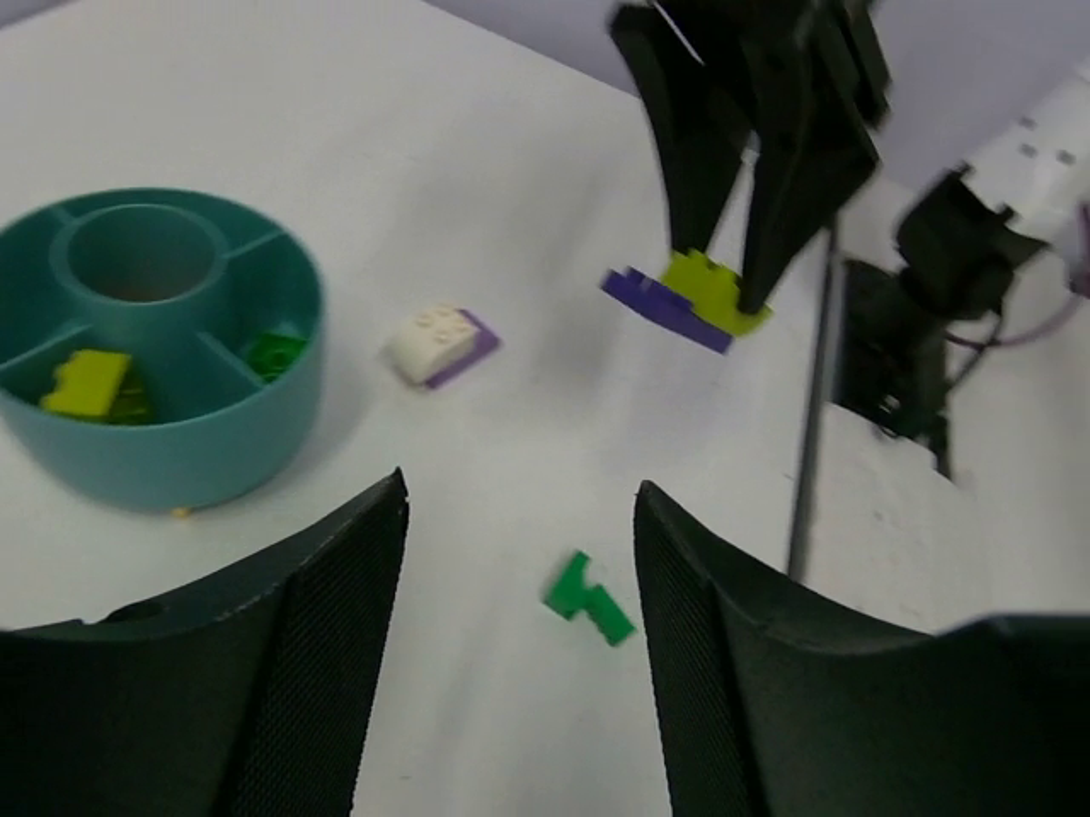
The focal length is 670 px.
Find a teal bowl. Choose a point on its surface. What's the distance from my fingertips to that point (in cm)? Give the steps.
Where the fingertips would meet: at (516, 492), depth ~ 14.9 cm
Teal bowl: at (77, 290), depth ~ 26.3 cm
Forward = object depth - fingertip depth = 26.3 - 14.9 = 11.4 cm
Right of the fingertips ~ -18.0 cm
Down from the fingertips ~ -6.7 cm
Distance = sqrt(forward**2 + right**2 + down**2) = sqrt(11.4**2 + (-18.0)**2 + (-6.7)**2) = 22.3 cm
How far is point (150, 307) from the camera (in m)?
0.266
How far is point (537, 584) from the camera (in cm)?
36.7
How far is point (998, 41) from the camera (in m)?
0.630
